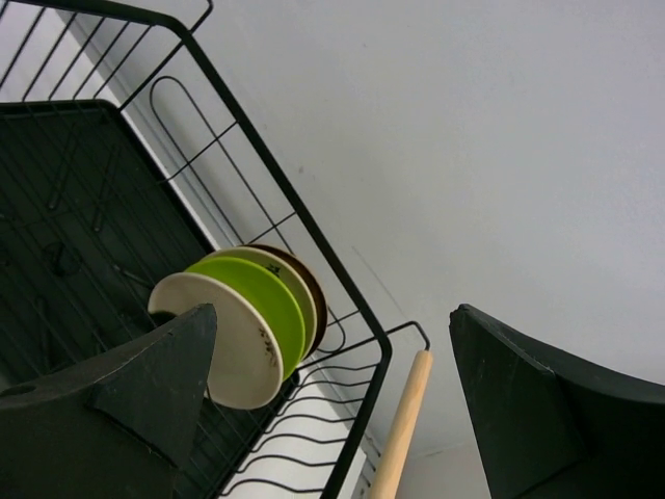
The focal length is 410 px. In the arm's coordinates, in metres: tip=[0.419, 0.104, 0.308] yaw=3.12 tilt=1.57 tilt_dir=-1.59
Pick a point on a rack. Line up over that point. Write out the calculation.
Rack: pixel (130, 192)
Going straight down, the gripper lands at: (16, 466)
Offset right in the image ≈ -0.018 m (measured parallel to the ground, though from here the point appears right of the landing spot)
Offset up in the image ≈ 0.286 m
Image right, in the arm's axes = (cos(yaw), sin(yaw)) = (cos(3.12), sin(3.12)) = (-1.000, 0.022)
Image up, in the arm's axes = (-sin(yaw), cos(yaw)) = (-0.022, -1.000)
Move = offset right × image right + offset up × image up = -0.018 × (-1.000, 0.022) + 0.286 × (-0.022, -1.000) = (0.012, -0.286) m
Target = tip + move = (0.419, 0.104) + (0.012, -0.286) = (0.431, -0.182) m
Distance to move = √(0.012² + (-0.286)²) = 0.286 m
Lined up before the move (within 0.02 m)? 0.286 ≥ 0.02, so no
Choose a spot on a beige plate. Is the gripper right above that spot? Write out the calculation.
Beige plate: pixel (245, 368)
Going straight down, the gripper lands at: (16, 466)
Offset right in the image ≈ 0.124 m
Offset up in the image ≈ 0.094 m
Image right, in the arm's axes = (cos(yaw), sin(yaw)) = (cos(3.12), sin(3.12)) = (-1.000, 0.022)
Image up, in the arm's axes = (-sin(yaw), cos(yaw)) = (-0.022, -1.000)
Move = offset right × image right + offset up × image up = 0.124 × (-1.000, 0.022) + 0.094 × (-0.022, -1.000) = (-0.126, -0.091) m
Target = tip + move = (0.419, 0.104) + (-0.126, -0.091) = (0.293, 0.013) m
Distance to move = √((-0.126)² + (-0.091)²) = 0.155 m
Lined up (within 0.02 m)? 0.155 ≥ 0.02, so no
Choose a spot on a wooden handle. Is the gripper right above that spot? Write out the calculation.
Wooden handle: pixel (393, 457)
Going straight down, the gripper lands at: (16, 466)
Offset right in the image ≈ 0.185 m
Offset up in the image ≈ 0.005 m
Image right, in the arm's axes = (cos(yaw), sin(yaw)) = (cos(3.12), sin(3.12)) = (-1.000, 0.022)
Image up, in the arm's axes = (-sin(yaw), cos(yaw)) = (-0.022, -1.000)
Move = offset right × image right + offset up × image up = 0.185 × (-1.000, 0.022) + 0.005 × (-0.022, -1.000) = (-0.185, -0.001) m
Target = tip + move = (0.419, 0.104) + (-0.185, -0.001) = (0.234, 0.103) m
Distance to move = √((-0.185)² + (-0.001)²) = 0.185 m
Lined up (within 0.02 m)? 0.185 ≥ 0.02, so no
